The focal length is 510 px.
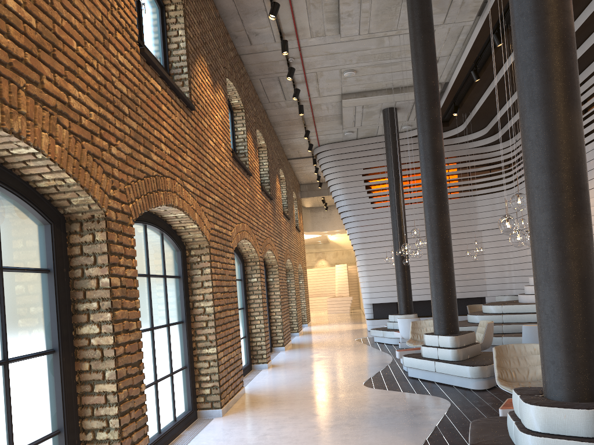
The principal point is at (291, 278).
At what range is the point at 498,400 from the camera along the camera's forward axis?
632 centimetres

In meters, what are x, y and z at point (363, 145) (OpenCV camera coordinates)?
(2.28, -4.17, 16.13)

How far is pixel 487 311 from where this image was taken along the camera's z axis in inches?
426

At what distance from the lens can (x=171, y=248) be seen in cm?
625

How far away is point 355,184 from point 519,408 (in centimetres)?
1345

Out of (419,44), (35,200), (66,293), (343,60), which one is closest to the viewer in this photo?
(35,200)

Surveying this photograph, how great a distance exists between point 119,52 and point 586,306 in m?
4.03

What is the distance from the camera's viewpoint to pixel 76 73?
3.50 meters

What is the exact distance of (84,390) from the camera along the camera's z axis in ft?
12.3

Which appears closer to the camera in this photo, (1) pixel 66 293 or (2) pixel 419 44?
(1) pixel 66 293

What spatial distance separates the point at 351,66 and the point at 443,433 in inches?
323

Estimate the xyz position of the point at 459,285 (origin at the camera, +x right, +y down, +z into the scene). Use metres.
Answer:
(5.10, 0.25, 15.51)

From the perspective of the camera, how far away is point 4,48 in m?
2.75

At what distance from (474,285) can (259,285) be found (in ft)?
25.9

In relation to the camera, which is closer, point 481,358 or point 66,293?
point 66,293

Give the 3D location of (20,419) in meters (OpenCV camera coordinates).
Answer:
(-1.70, 0.89, 3.20)

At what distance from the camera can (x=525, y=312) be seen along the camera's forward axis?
10.2m

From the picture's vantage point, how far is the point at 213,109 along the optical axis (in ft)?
24.2

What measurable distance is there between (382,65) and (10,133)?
951 centimetres

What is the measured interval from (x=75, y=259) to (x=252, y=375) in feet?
20.5

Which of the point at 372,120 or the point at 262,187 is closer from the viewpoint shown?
the point at 262,187

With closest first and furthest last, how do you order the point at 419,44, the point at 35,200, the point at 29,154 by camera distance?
the point at 29,154
the point at 35,200
the point at 419,44

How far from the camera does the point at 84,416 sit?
12.3 feet
